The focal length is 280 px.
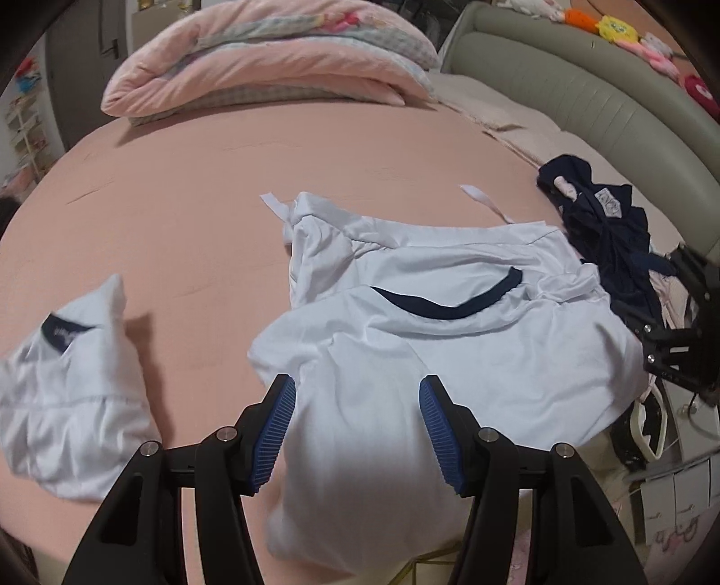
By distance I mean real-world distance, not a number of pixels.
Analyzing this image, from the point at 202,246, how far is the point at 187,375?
0.14 m

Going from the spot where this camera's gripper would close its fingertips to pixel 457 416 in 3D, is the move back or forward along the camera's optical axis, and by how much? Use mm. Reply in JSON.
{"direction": "back", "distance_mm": 45}

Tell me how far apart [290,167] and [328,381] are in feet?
1.08

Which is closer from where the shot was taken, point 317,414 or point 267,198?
point 317,414

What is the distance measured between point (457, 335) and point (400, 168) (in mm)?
293

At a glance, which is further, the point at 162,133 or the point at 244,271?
the point at 162,133

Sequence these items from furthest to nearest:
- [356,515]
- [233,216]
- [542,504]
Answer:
1. [233,216]
2. [356,515]
3. [542,504]

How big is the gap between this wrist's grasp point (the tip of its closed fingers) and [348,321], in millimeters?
67

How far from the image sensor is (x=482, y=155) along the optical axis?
0.48m

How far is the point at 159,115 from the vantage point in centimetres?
51.6

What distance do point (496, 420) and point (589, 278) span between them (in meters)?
0.19

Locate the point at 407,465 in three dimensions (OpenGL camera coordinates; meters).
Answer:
(0.027, -0.082, -0.126)

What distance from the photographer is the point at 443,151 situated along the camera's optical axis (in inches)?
17.72

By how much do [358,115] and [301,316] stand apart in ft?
1.85

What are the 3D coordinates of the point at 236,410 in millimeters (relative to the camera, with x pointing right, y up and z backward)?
(-84, -73, -173)

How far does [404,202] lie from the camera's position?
32.8 cm

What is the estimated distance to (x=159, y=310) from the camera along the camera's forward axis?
8.26 inches

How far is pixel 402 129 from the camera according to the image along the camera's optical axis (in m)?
0.50

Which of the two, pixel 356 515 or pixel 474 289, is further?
pixel 474 289

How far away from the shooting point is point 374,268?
9.33 inches

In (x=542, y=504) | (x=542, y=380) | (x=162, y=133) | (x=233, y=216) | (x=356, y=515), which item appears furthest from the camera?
(x=162, y=133)

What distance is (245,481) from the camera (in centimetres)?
6.1

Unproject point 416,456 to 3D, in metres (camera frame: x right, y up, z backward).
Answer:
(0.032, -0.079, -0.129)

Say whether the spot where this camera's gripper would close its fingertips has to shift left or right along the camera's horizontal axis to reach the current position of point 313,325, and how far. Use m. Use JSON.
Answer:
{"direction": "left", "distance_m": 0.028}

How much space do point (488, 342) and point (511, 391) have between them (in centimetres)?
4.7

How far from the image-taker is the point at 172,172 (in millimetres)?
349

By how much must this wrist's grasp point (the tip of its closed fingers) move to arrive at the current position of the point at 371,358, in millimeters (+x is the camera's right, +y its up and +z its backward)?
(10, 2, -44)
